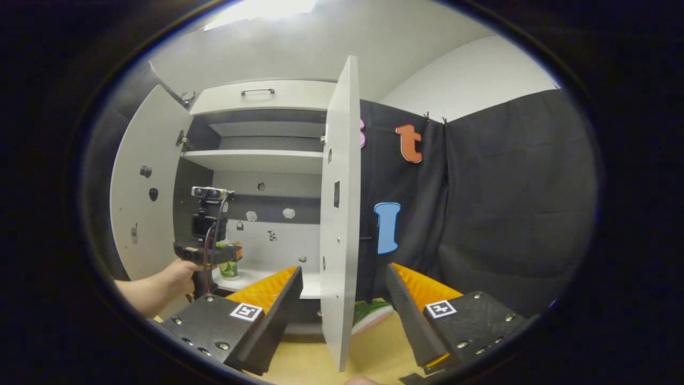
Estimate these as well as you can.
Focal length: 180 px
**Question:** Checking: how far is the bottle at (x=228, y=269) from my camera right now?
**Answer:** about 0.408 metres

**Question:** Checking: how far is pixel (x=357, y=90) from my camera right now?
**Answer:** about 0.206 metres

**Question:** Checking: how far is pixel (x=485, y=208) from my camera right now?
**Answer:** about 0.707 metres

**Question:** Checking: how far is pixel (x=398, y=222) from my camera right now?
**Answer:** about 0.886 metres

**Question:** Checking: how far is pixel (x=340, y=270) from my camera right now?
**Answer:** about 0.201 metres

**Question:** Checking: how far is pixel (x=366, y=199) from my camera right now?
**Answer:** about 0.835 metres

